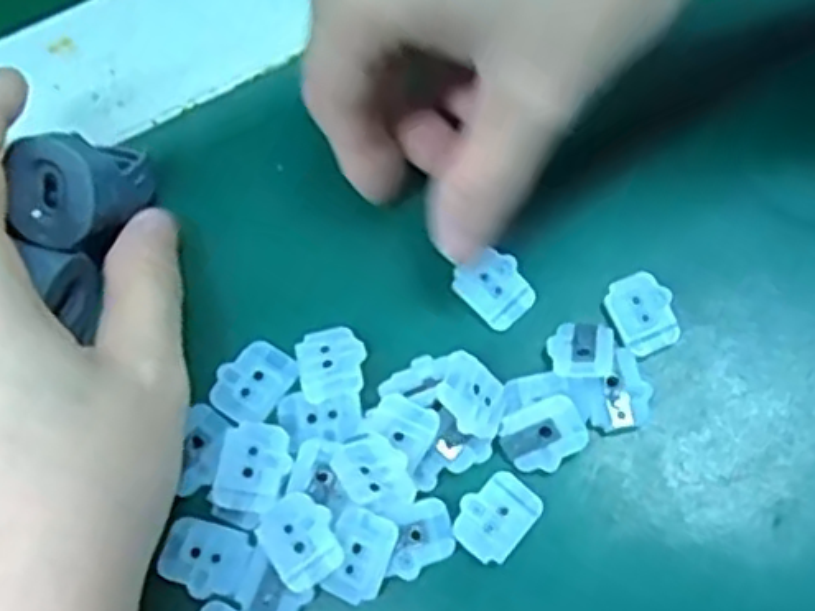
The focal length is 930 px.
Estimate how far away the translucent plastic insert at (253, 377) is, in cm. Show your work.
Edge pixels: (278, 348), (224, 415)
True span ~ 2.2 cm
Span in the image = sqrt((278 - 224)**2 + (415 - 348)**2) = 86 px
Distance = focal length * true span / span in the image = 930 * 2.2 / 86 = 23.8 cm
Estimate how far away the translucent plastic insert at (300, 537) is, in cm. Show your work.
Edge pixels: (276, 502), (328, 576)
True span ~ 2.2 cm
Span in the image = sqrt((328 - 276)**2 + (576 - 502)**2) = 90 px
Distance = focal length * true span / span in the image = 930 * 2.2 / 90 = 22.7 cm
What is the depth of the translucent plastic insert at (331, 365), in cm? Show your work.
Edge pixels: (331, 328), (331, 398)
True span ~ 1.8 cm
Span in the image = 398 - 328 = 70 px
Distance = focal length * true span / span in the image = 930 * 1.8 / 70 = 23.9 cm
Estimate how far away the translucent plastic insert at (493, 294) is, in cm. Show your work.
Edge pixels: (457, 267), (514, 324)
True span ~ 2.2 cm
Span in the image = sqrt((514 - 457)**2 + (324 - 267)**2) = 81 px
Distance = focal length * true span / span in the image = 930 * 2.2 / 81 = 25.3 cm
